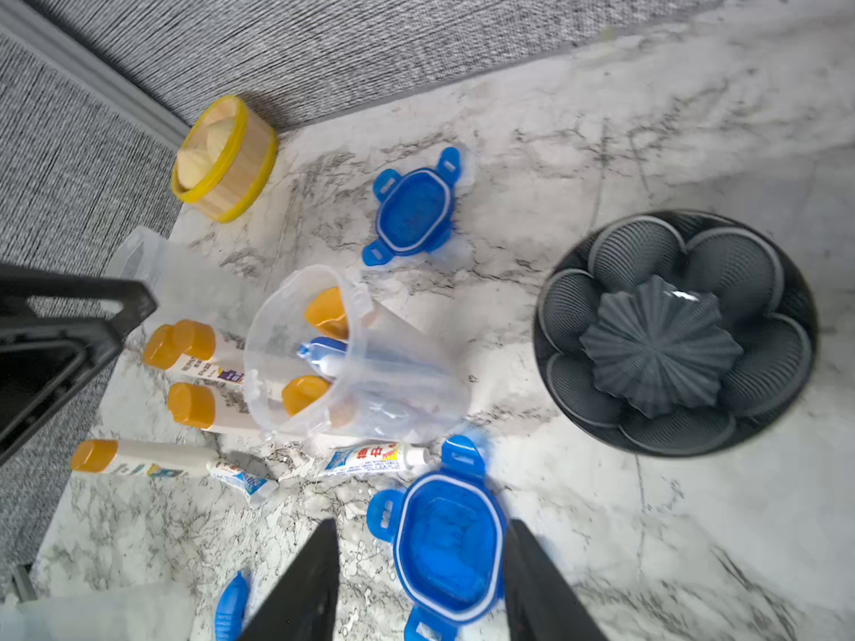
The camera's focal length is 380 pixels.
Q: How much up-down offset separates the lid at (x=448, y=550) from the TCP's approach line in the tool frame?
A: up: 15.5 centimetres B: down: 15.5 centimetres
A: B: down: 15.5 centimetres
Q: Is 38 centimetres more than the distance from the fingertips to the tube at (x=371, y=459)?
A: No B: Yes
A: B: Yes
Q: What is the depth gap between the gripper fingertips and the lid at (x=448, y=550), along the approach direction only?
A: 10.6 centimetres B: 65.1 centimetres C: 35.6 centimetres D: 19.5 centimetres
A: A: 10.6 centimetres
